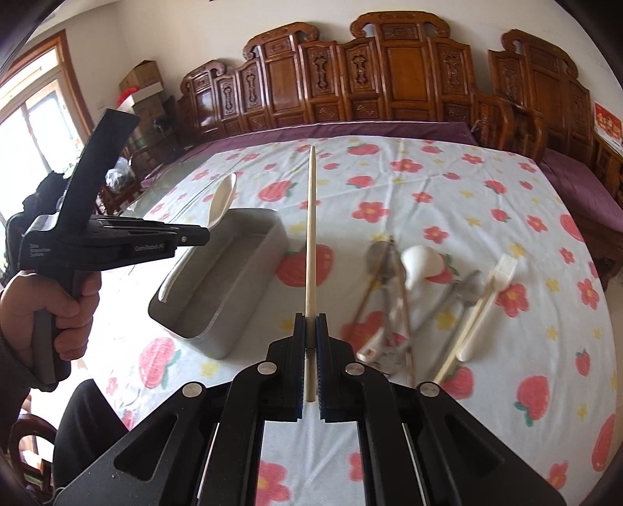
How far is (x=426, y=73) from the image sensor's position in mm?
787

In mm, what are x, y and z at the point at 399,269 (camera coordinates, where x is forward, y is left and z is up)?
(261, -102, -7)

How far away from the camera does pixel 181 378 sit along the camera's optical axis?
9.24 inches

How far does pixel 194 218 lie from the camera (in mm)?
487

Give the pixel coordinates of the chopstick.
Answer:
(310, 234)

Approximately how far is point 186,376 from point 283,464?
0.503ft

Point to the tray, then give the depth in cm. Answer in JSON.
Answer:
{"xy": [218, 280], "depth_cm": 33.1}

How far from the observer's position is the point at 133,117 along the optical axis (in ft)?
0.33

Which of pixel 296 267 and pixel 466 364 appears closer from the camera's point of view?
pixel 466 364

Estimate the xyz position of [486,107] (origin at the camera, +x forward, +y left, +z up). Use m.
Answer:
(0.561, -0.656, 0.577)

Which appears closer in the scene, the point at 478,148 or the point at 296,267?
the point at 296,267

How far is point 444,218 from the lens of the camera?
1.042ft

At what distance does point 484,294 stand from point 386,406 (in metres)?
0.24

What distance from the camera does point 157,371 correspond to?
9.67 inches

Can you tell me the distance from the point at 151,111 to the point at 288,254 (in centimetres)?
205.0

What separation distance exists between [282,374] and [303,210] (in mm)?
349

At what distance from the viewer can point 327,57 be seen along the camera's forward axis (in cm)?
93.4

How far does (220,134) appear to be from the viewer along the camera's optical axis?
1498 mm
